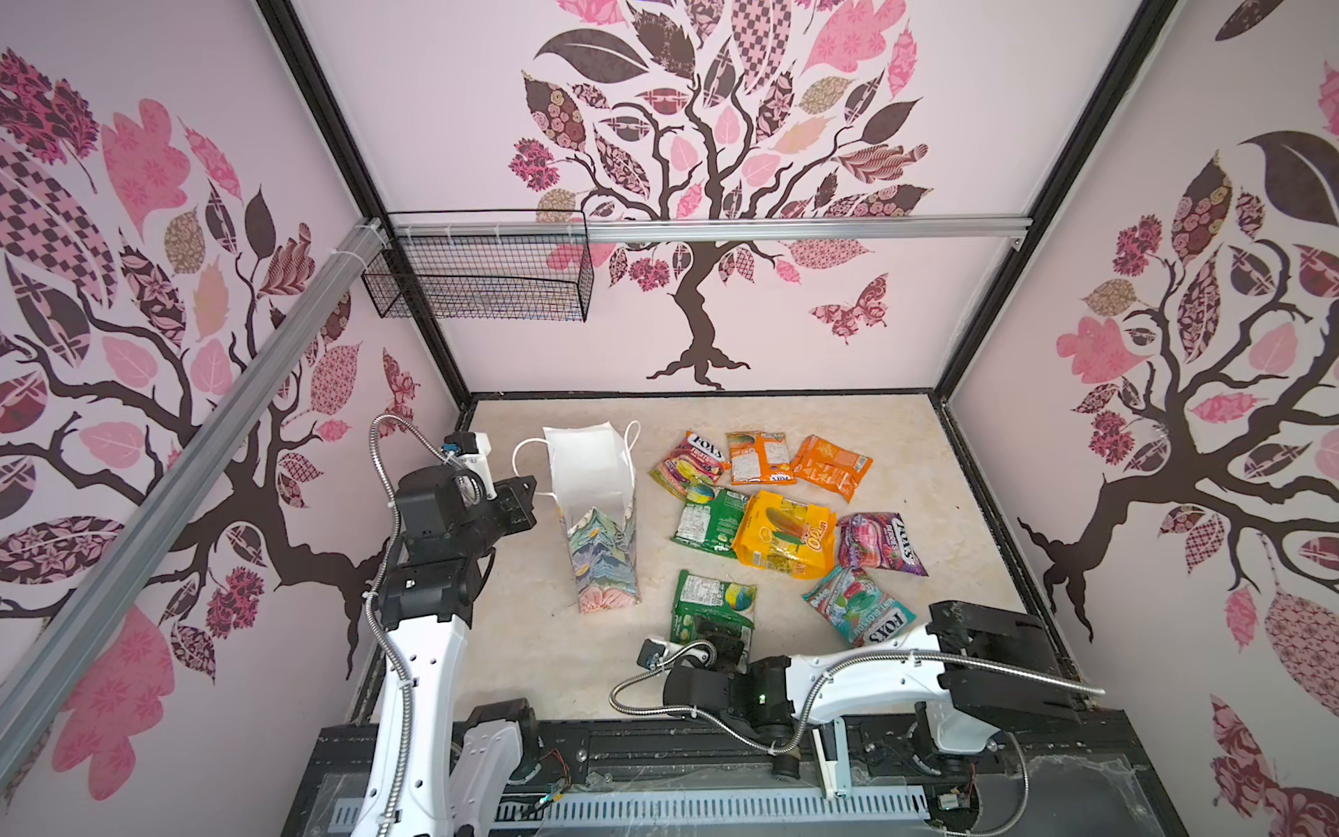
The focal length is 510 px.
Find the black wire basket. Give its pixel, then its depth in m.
(526, 273), 0.810 m
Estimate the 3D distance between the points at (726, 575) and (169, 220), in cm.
89.5
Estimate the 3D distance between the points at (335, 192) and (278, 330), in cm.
28.7
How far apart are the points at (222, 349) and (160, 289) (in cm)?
9.1
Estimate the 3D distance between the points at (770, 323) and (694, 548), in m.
0.54
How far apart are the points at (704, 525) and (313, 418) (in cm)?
66.3
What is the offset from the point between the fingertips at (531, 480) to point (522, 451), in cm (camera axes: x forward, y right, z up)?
-3.7, -0.1, 4.3
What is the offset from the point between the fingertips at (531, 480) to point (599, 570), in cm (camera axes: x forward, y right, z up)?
7.9, 8.7, -15.3
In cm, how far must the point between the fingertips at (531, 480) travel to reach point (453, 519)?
19.8
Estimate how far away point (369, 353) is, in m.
0.87
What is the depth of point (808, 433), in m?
1.16
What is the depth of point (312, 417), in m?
0.77
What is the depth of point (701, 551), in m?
0.95
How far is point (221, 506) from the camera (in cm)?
61.1
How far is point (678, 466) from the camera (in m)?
1.05
